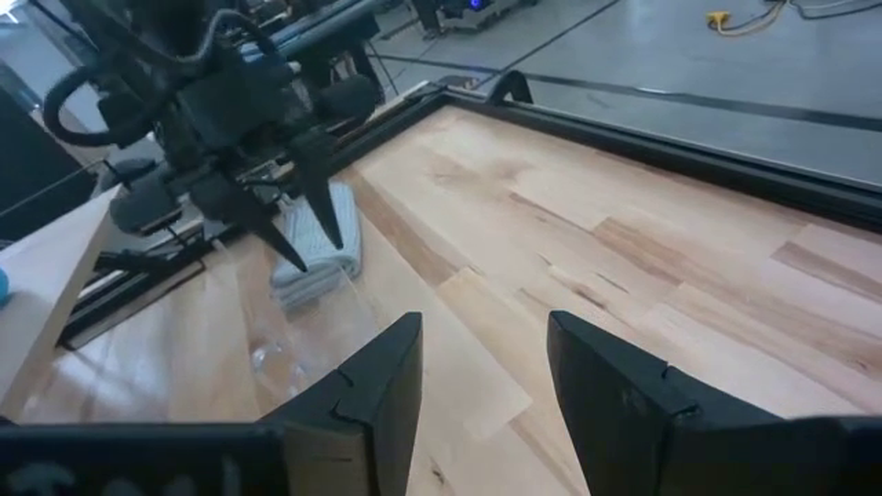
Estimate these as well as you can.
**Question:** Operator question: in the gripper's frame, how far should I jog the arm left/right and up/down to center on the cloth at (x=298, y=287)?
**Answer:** 15.8 centimetres to the left, then 14.0 centimetres down

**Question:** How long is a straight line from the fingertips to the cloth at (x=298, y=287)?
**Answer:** around 38.3 centimetres

